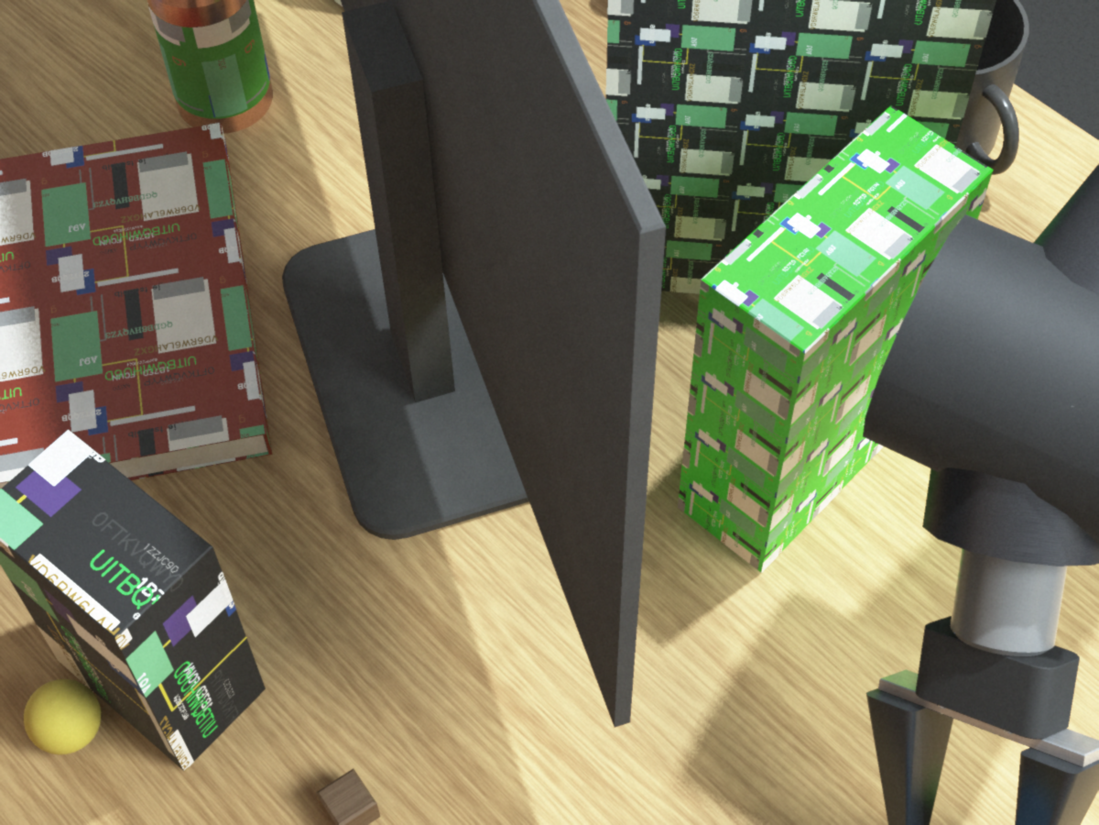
[request] Any idea how far the box at pixel x=813, y=332 is from the block at pixel x=348, y=801 (millimeters)?
[reply] Approx. 341 millimetres
[request] For the ball at pixel x=62, y=717 and the monitor at pixel x=529, y=288, whose distance to the camera is larger?
[reply] The ball
[request] From where this photo was taken, how far away is the block at pixel x=348, y=801 (millimeters)?
[reply] Approx. 902 millimetres
[request] So is pixel x=886, y=800 further from the camera than 1000 millimetres, would you say? Return a boolean.
[reply] False
[request] How far do you reckon the ball at pixel x=62, y=717 is from the monitor at pixel x=529, y=288 (millimeters)?
[reply] Approx. 383 millimetres
[request] Give the depth of the box at pixel x=813, y=332 relative to the camera. [millimeters]
[reply] Approx. 813 millimetres
[request] Depth to pixel x=1, y=299, please. [millimeters]
[reply] Approx. 1075 millimetres
[request] Quick sanity check: pixel x=325, y=389 more than 480 millimetres out from the camera? Return a boolean.
[reply] True
